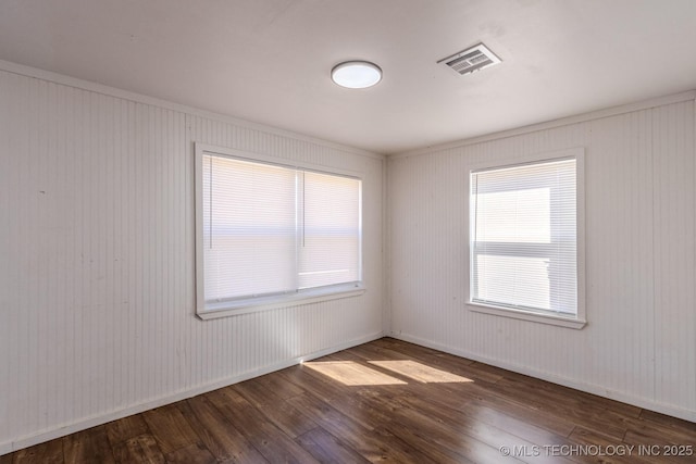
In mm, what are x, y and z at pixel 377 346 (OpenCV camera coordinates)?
(388, 1481, 4414)

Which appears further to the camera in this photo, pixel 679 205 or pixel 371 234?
pixel 371 234

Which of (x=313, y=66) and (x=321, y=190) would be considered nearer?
(x=313, y=66)

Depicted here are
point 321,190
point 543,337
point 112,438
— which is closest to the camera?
point 112,438

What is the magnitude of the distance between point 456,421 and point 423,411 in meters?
0.26

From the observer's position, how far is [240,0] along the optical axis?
5.33 feet

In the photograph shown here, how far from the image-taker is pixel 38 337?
7.65 ft

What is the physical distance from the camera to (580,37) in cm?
192

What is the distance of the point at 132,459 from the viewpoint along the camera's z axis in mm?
2170

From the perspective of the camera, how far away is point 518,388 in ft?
10.5

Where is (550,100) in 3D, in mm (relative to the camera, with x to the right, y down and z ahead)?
(1689, -1096, 2834)

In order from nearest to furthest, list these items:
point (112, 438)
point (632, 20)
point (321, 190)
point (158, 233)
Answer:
point (632, 20) → point (112, 438) → point (158, 233) → point (321, 190)

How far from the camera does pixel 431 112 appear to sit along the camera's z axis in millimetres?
3100

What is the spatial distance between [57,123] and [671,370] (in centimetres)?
502

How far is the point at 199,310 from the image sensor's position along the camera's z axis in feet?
10.0

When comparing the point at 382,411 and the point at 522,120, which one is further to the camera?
the point at 522,120

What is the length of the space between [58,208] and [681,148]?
15.5 ft

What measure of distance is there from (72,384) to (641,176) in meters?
4.73

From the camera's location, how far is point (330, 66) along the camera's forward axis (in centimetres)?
227

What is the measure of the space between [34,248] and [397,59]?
274 cm

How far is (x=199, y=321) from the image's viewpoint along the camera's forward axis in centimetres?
308

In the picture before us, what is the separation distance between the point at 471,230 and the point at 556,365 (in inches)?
62.1

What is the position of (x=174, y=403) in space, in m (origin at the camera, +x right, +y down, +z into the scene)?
(-1.47, 1.45, 2.88)
